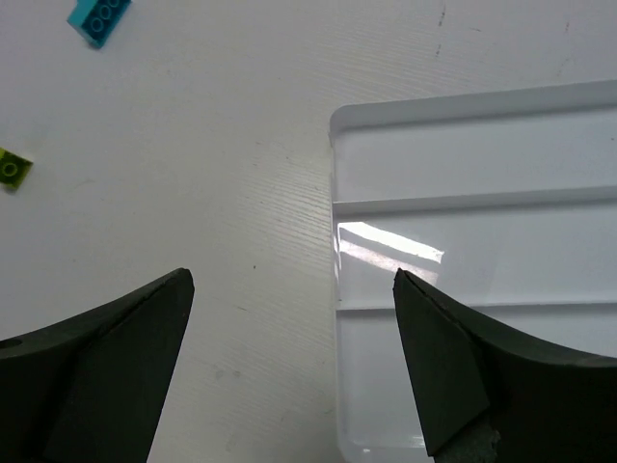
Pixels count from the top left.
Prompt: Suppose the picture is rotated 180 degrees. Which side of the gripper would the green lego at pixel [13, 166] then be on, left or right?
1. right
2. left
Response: 1.

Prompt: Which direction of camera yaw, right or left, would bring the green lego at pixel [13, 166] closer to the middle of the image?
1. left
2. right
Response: 1.

